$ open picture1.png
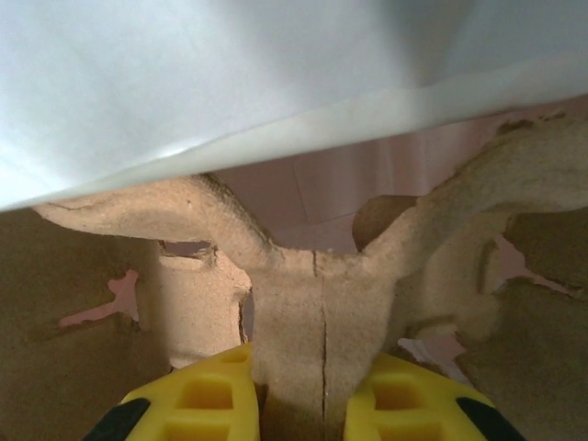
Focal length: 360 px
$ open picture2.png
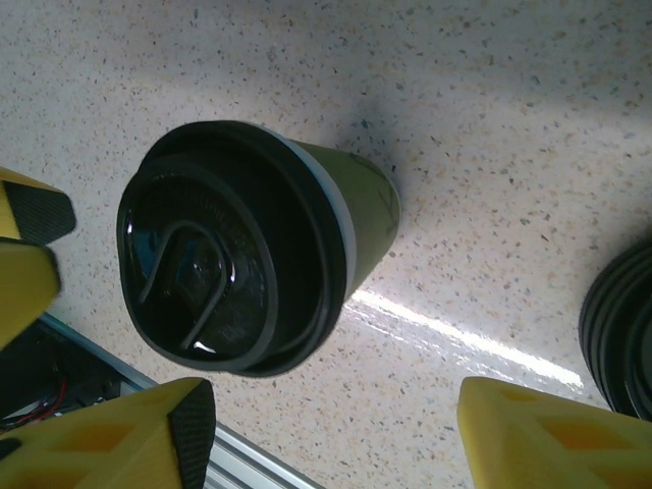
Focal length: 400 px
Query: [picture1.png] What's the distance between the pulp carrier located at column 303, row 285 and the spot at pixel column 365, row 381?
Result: ~2.3 cm
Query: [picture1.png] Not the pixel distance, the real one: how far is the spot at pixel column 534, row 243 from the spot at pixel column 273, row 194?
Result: ~19.3 cm
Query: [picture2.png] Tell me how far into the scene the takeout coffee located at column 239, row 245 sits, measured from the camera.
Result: ~11.3 cm
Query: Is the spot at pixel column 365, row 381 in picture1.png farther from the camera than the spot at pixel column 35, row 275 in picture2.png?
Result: Nope
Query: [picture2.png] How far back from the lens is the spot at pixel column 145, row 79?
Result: ~28.3 cm
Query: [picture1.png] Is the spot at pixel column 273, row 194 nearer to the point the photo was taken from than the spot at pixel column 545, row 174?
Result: Nope
